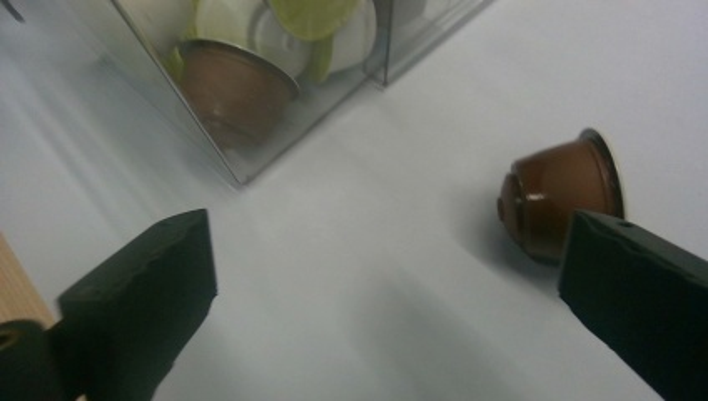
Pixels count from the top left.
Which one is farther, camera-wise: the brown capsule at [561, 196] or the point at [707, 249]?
point at [707, 249]
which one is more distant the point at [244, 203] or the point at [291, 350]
point at [244, 203]
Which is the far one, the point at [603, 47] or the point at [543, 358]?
point at [603, 47]
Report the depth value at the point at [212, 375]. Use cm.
13.2
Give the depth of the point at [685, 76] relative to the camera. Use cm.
20.4
